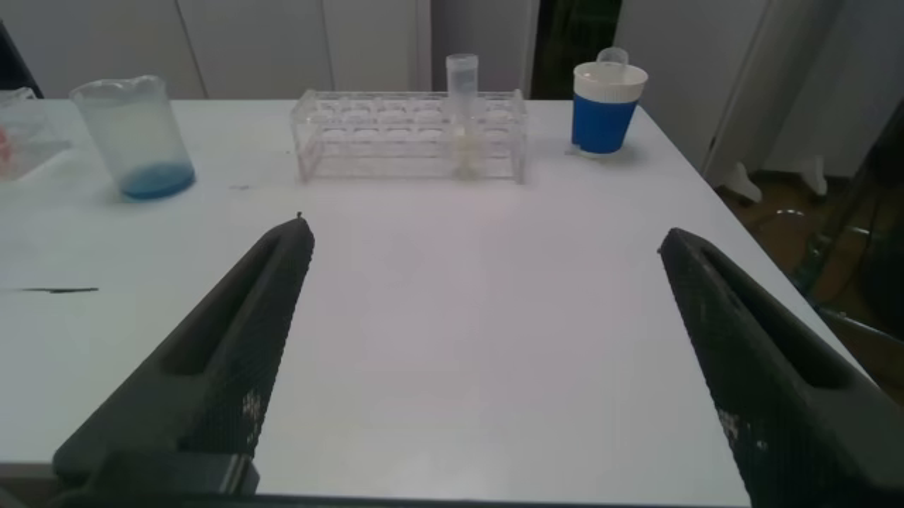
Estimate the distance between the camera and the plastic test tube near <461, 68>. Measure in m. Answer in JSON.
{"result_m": 0.455}
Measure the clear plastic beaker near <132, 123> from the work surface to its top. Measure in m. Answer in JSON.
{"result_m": 0.103}
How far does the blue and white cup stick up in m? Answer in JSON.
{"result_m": 0.095}
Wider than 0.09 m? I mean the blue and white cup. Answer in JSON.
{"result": false}
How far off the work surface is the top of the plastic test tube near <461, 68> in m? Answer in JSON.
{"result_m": 0.111}
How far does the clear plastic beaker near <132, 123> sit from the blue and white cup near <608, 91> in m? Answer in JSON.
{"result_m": 0.465}
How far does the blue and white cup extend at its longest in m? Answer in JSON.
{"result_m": 0.117}
